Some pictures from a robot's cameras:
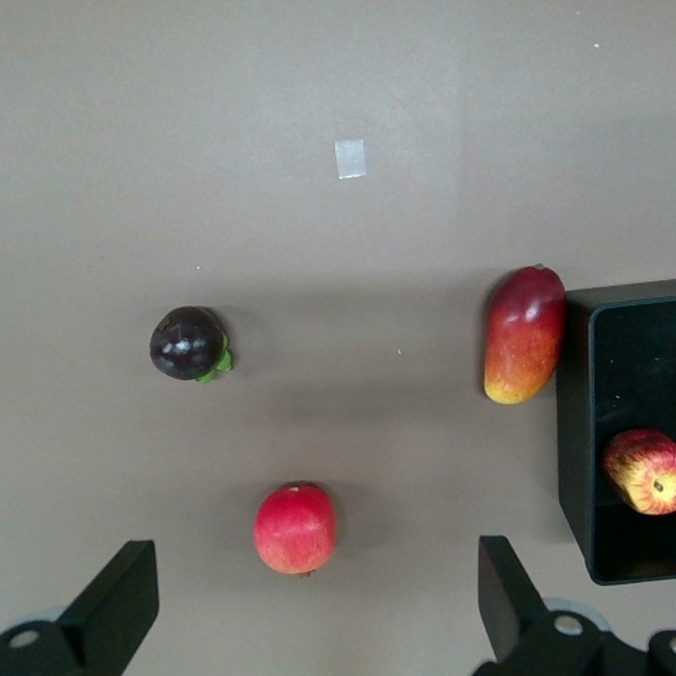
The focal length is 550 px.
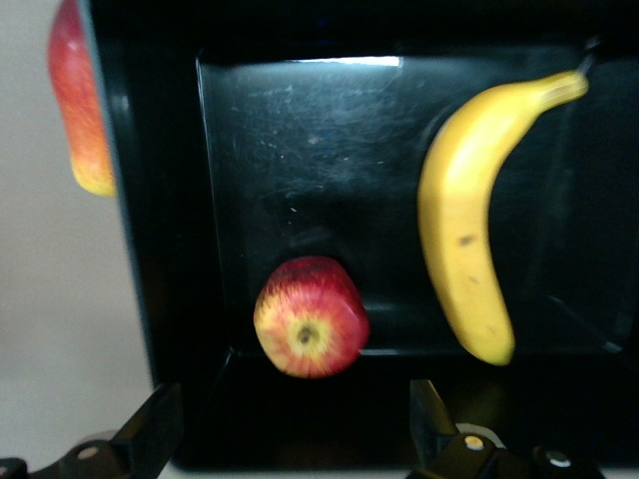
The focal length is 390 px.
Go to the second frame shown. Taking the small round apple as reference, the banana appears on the right side in the photo.
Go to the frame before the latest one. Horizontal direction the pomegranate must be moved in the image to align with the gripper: right.
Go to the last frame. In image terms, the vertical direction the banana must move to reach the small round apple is down.
